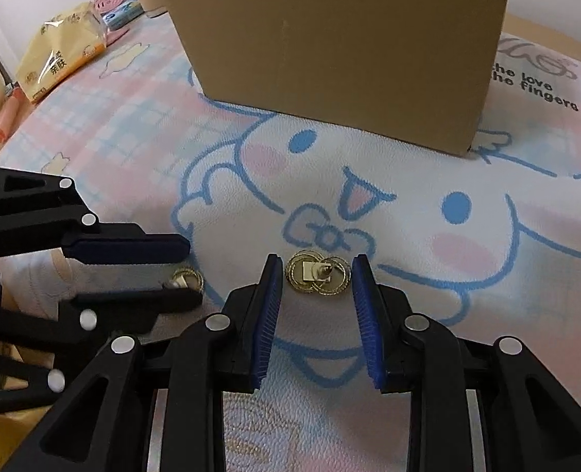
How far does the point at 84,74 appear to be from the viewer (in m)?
0.284

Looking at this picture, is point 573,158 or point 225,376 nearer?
point 225,376

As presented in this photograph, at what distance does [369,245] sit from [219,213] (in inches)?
2.95

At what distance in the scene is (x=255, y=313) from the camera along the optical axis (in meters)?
0.091

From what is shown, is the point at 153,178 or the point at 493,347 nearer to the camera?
the point at 493,347

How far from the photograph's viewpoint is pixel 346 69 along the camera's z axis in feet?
0.426

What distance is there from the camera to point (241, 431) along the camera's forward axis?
0.108 metres

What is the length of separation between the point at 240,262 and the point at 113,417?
0.096 metres

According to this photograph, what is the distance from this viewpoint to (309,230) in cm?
14.2

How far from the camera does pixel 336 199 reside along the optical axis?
5.82 inches

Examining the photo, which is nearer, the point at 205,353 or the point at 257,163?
the point at 205,353

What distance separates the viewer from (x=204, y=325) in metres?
0.083

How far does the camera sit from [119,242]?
12.4cm

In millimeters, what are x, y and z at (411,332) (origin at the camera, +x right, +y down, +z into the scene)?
(31, 26, 76)

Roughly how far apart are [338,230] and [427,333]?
0.242 feet

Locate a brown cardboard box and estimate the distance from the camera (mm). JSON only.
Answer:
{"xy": [343, 21], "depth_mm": 106}

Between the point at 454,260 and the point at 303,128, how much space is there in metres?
0.110

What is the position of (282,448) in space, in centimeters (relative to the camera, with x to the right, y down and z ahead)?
(-0.5, 8.3, 10.3)

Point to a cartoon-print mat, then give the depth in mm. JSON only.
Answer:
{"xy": [524, 233], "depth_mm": 123}
